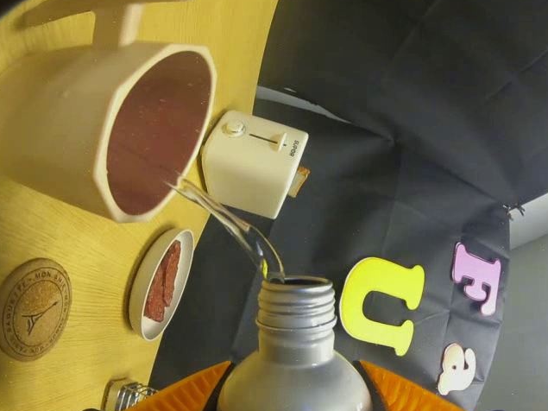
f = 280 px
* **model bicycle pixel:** No model bicycle visible
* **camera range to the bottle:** 7.4 centimetres
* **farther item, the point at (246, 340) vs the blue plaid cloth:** Not in frame
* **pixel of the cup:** (94, 127)
